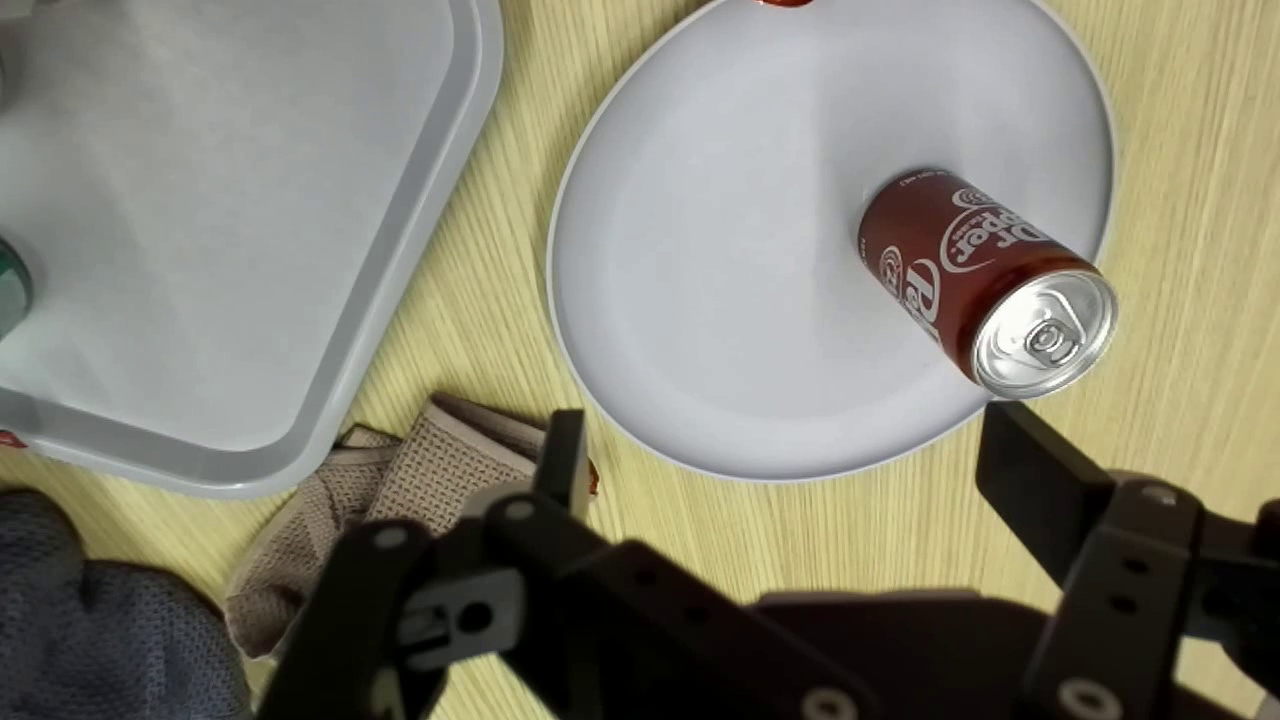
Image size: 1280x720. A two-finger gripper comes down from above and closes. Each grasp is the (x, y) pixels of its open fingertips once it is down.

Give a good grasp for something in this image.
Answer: [[918, 361], [1084, 221]]

